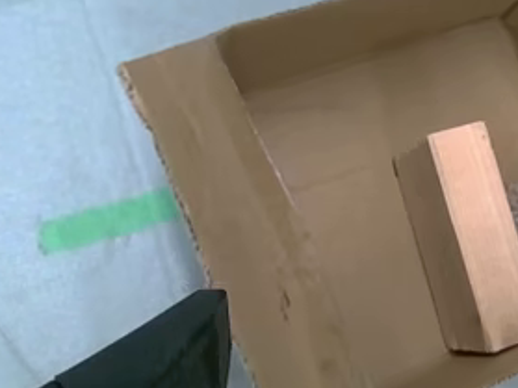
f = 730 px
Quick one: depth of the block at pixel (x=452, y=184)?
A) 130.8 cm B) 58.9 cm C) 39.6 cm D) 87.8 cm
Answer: C
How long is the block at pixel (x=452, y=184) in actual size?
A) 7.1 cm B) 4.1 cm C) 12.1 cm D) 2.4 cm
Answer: C
